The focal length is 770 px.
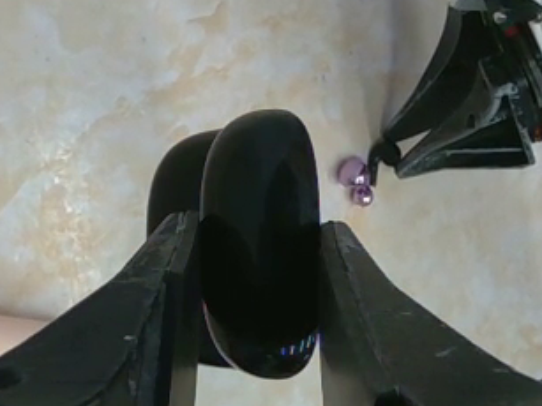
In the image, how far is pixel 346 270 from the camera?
0.380 ft

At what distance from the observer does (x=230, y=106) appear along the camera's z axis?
1.332 feet

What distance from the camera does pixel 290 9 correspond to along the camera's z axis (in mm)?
429

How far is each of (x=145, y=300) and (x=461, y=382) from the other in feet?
0.139

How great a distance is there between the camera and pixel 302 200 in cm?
14.4

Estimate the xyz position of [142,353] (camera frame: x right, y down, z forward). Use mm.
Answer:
(-15, 17, 87)

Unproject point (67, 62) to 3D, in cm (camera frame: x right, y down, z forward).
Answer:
(-9.3, -6.5, 34.5)

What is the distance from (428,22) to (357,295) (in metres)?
0.433

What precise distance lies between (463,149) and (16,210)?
0.817 ft

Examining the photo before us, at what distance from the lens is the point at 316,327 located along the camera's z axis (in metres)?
0.142

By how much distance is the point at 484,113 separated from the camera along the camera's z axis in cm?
39.2

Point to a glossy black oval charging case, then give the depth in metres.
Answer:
(258,170), 0.143 metres

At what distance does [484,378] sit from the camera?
0.261ft

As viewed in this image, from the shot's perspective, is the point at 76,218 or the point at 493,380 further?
the point at 76,218

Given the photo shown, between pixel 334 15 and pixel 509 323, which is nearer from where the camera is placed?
pixel 334 15

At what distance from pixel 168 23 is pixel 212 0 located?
1.22 inches

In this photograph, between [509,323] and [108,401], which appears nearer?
[108,401]

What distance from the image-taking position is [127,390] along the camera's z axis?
76 mm
